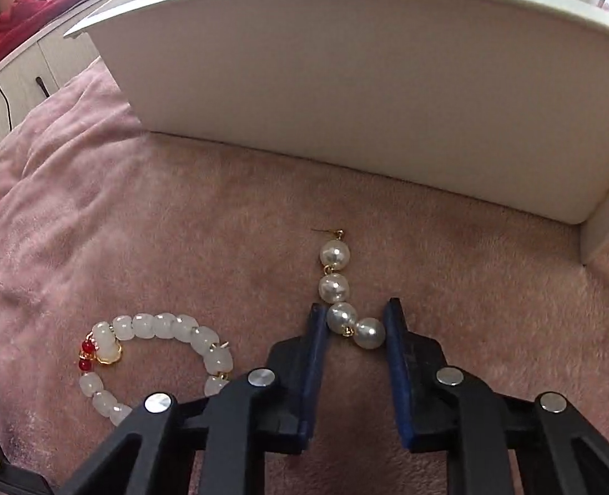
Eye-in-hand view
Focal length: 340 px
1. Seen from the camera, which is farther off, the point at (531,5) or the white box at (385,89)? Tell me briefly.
Looks like the white box at (385,89).
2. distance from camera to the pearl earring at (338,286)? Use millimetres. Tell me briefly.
Maybe 119 mm.
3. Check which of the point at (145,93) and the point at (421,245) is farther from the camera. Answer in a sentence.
The point at (145,93) lies farther out.
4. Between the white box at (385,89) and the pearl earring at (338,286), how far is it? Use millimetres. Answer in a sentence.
My estimate is 71 mm.
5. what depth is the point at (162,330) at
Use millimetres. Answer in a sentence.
Its depth is about 127 mm.
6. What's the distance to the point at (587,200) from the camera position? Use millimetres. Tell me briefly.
Somewhere near 101 mm.
